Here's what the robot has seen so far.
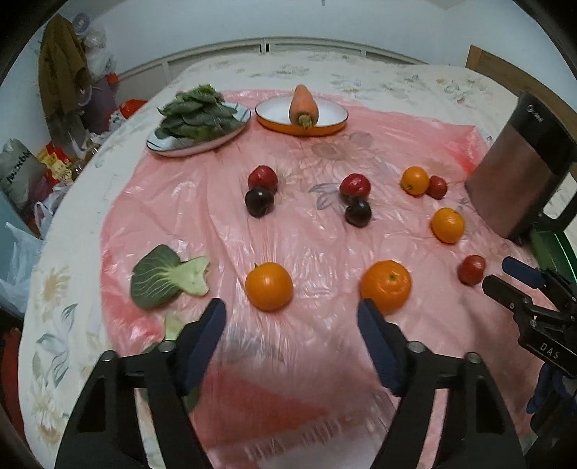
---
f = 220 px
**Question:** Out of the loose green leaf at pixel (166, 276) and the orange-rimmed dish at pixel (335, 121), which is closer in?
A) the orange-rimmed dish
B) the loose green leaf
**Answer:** B) the loose green leaf

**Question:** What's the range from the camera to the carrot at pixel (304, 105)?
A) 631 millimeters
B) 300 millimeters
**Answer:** B) 300 millimeters

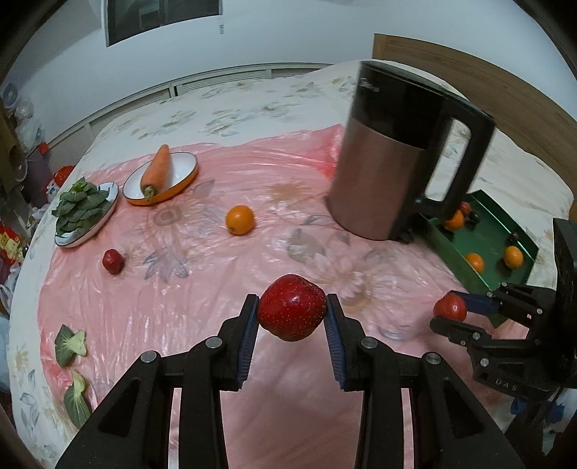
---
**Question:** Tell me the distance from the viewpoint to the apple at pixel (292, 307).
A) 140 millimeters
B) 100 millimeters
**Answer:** B) 100 millimeters

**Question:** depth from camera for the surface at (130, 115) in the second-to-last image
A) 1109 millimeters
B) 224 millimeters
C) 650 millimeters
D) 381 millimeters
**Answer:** A) 1109 millimeters

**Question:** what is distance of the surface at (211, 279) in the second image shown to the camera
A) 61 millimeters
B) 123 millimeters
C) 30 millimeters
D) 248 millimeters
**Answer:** D) 248 millimeters

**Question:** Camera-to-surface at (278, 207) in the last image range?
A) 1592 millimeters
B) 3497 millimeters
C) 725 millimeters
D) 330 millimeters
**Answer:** D) 330 millimeters

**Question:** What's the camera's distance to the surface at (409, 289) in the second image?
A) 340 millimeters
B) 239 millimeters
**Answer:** B) 239 millimeters

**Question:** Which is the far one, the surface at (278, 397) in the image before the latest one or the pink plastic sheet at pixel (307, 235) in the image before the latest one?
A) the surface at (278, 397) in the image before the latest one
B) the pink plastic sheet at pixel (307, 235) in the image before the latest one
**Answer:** B) the pink plastic sheet at pixel (307, 235) in the image before the latest one

